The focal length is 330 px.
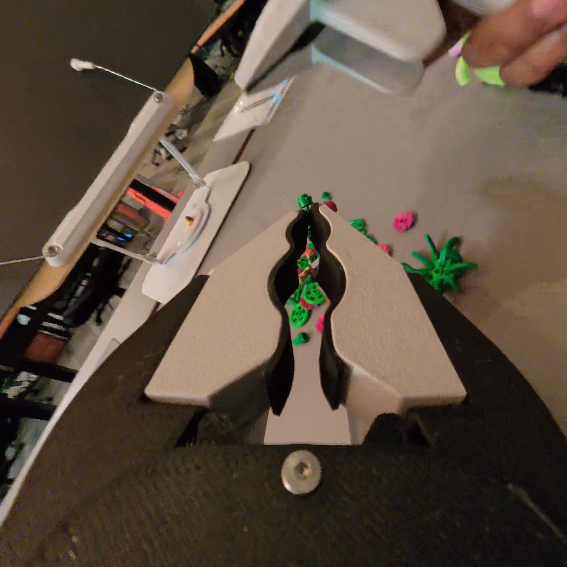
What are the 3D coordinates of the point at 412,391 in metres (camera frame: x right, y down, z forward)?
(0.026, 0.021, 0.067)

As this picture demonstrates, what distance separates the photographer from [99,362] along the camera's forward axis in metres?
0.542

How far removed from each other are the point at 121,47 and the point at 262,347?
419 millimetres

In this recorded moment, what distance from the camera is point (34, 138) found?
0.341 metres

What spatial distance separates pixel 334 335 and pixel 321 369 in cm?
1.2

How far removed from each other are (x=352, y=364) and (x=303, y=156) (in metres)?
0.334

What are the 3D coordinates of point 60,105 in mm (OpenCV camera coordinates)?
(-227, -185, 343)

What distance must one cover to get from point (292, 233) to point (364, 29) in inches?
3.15

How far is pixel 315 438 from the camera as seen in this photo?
0.675 ft

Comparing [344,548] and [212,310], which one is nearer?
[344,548]

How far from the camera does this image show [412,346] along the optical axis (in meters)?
0.075

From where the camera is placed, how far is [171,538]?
0.049m

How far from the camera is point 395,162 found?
252 millimetres

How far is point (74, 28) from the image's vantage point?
13.29 inches

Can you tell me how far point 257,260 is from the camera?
102mm

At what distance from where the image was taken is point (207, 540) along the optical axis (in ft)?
0.160

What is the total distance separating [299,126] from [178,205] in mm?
307

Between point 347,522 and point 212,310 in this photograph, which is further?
point 212,310

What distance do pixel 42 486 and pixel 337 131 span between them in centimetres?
35.1

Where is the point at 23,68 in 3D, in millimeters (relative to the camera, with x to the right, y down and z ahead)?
(-259, -218, 333)
